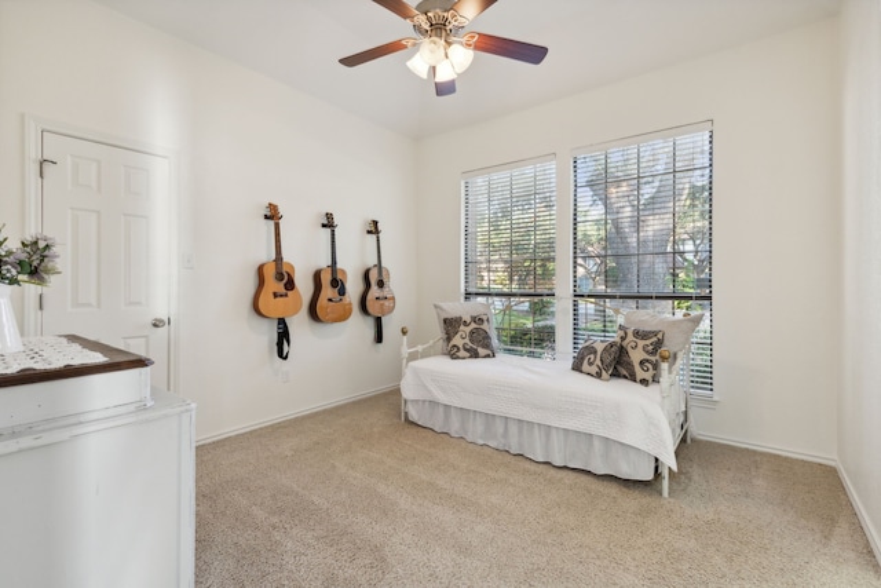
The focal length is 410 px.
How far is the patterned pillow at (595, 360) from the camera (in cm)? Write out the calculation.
Edges: (573, 360), (617, 360)
Physical size ≈ 29.9 cm
Size in the image = 617 − 573 = 44 px
Distance = focal length × physical size ÷ size in the image = 410 × 29.9 ÷ 44 = 278.6 cm
